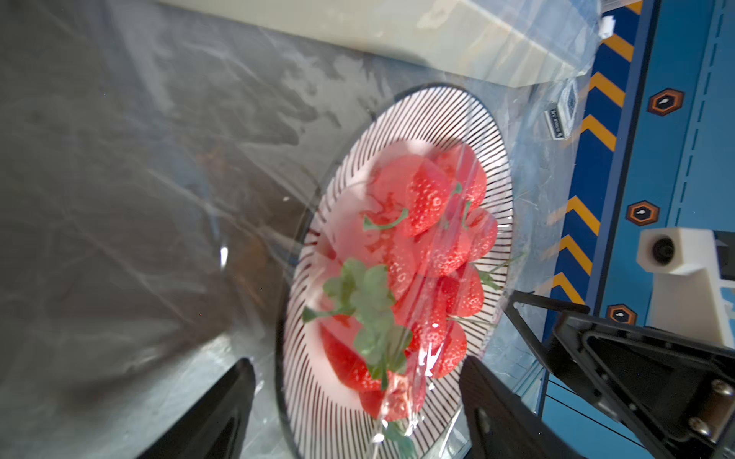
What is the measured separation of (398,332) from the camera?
0.112 m

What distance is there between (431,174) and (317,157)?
5.5cm

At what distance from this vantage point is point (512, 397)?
7.3cm

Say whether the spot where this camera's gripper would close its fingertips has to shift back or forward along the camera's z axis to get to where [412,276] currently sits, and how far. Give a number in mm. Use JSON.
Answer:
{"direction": "forward", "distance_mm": 20}

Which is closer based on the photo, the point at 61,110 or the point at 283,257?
the point at 61,110

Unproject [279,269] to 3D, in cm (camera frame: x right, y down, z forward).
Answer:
(-3.7, 1.9, 11.8)

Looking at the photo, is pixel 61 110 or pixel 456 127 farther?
pixel 456 127

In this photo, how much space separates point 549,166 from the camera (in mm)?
400

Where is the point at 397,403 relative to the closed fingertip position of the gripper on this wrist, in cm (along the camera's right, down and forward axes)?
(1.8, 2.8, 2.5)

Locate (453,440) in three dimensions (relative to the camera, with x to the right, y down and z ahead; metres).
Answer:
(0.110, 0.235, 0.301)

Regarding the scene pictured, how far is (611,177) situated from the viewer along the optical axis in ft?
1.754

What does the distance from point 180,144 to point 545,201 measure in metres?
0.483

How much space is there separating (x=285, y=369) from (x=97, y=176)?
0.082 meters

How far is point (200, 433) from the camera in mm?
61

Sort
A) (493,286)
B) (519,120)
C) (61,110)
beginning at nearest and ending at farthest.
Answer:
(61,110)
(493,286)
(519,120)

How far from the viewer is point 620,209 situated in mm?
523

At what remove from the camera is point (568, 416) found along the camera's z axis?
0.587 meters

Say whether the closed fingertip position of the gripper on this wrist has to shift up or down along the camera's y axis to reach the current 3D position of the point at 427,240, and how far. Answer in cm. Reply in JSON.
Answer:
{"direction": "up", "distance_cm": 4.4}

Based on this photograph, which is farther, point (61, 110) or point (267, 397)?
point (267, 397)

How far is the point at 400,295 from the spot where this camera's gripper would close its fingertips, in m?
0.033

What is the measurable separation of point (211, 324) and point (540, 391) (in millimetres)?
794

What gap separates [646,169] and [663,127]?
0.074 m

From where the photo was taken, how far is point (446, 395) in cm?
18.6

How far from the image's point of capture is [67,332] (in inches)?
3.01

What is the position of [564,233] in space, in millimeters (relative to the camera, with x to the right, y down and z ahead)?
(472, 18, 590)

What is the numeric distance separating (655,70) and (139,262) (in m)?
0.813

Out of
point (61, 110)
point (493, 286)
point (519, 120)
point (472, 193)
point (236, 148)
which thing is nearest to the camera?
point (61, 110)
